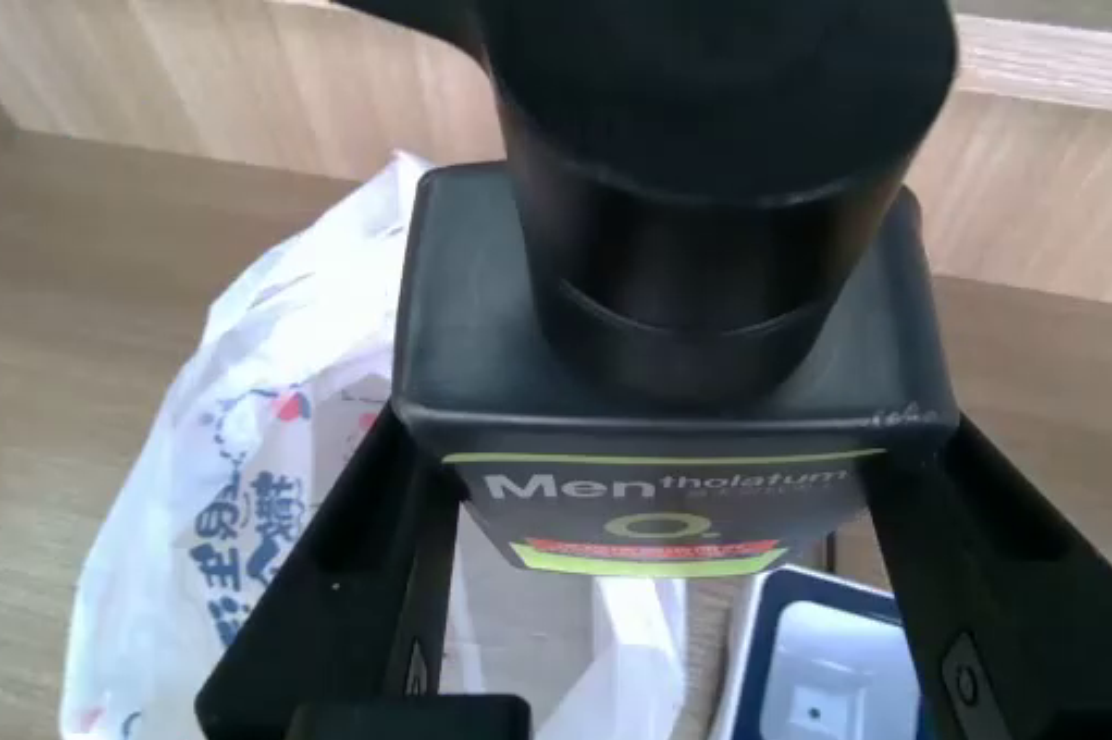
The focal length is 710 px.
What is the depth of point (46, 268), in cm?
49.0
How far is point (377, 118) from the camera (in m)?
0.452
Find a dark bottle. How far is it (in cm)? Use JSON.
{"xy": [669, 351], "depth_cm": 6.6}
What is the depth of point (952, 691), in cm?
8.4
